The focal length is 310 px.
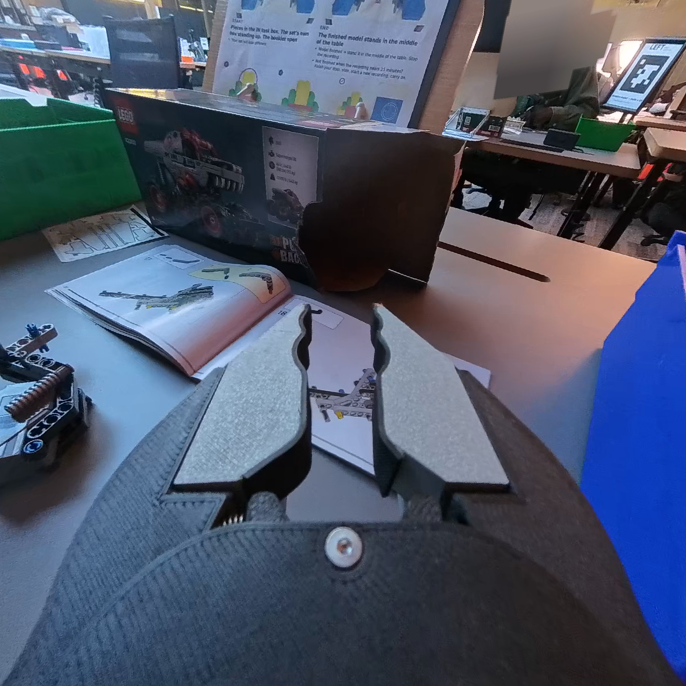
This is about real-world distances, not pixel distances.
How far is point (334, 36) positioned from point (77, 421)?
44.9 cm

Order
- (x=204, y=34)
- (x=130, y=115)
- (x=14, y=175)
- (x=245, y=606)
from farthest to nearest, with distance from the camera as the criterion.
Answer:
(x=204, y=34), (x=14, y=175), (x=130, y=115), (x=245, y=606)

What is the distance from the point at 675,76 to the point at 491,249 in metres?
6.271

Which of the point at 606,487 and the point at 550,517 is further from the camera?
the point at 606,487

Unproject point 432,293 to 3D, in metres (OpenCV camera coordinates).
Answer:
(0.097, -0.055, 0.332)

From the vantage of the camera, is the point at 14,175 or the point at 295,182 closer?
the point at 295,182

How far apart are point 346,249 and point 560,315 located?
0.232 meters

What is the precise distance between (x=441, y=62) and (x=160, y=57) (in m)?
1.605

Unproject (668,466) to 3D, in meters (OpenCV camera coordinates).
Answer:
(0.117, 0.044, 0.112)

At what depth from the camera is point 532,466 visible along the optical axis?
0.068 m

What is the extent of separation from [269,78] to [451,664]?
1.683 feet

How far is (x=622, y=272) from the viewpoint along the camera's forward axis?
405mm

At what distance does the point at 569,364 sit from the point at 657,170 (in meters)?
1.668

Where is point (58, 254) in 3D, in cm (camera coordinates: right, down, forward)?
(-30.9, -9.8, 33.2)

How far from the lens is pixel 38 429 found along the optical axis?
15.9cm

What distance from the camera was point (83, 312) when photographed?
26.8 centimetres

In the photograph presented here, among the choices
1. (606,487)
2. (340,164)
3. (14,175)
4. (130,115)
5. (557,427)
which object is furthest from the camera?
(14,175)

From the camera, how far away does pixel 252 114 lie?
255 mm

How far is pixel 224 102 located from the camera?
0.295 meters

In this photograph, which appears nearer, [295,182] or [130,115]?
[295,182]

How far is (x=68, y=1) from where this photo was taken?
408.1cm

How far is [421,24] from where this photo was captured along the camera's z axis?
0.306 metres

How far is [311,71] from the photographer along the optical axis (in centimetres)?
35.6
